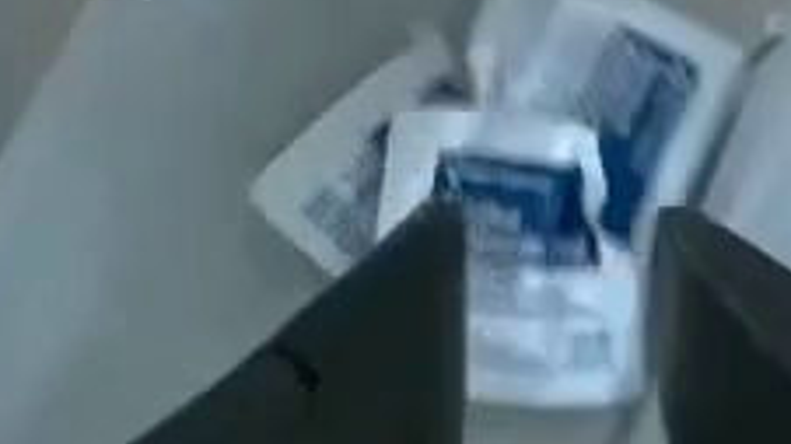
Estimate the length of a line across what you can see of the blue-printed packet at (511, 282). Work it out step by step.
Real size ≈ 5.0 cm
Edges: (511, 113), (511, 403)
Size in pixels = 403 - 113 = 290 px
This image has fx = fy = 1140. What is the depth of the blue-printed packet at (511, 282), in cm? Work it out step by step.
Distance from the camera = focal length × real size / size in pixels = 1140 × 5.0 / 290 = 19.7 cm
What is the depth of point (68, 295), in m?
0.200
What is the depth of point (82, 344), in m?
0.198
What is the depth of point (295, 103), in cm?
21.5
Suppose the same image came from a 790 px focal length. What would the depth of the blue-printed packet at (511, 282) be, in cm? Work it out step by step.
Distance from the camera = focal length × real size / size in pixels = 790 × 5.0 / 290 = 13.6 cm
